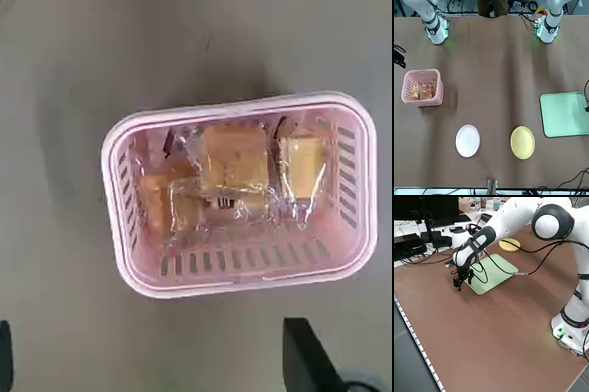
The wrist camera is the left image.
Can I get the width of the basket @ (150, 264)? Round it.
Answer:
~27 cm
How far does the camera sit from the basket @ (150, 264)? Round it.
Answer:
~54 cm
